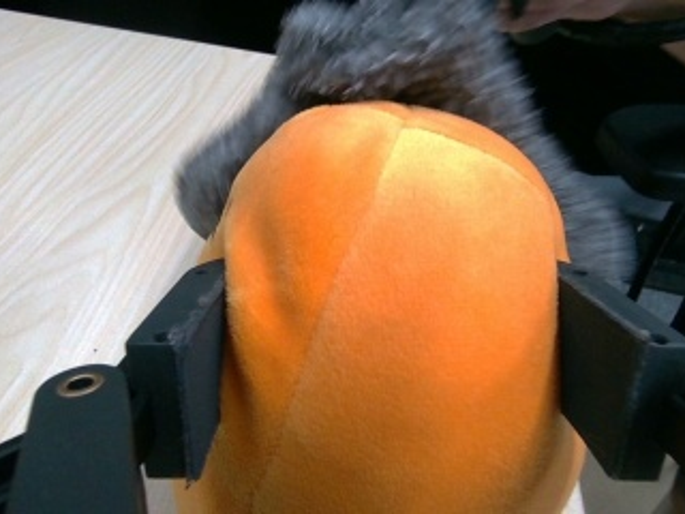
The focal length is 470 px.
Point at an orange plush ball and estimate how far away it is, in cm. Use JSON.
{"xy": [388, 240], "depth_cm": 7.8}
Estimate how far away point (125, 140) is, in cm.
31.3
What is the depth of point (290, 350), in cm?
7.7
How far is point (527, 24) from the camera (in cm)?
20.2
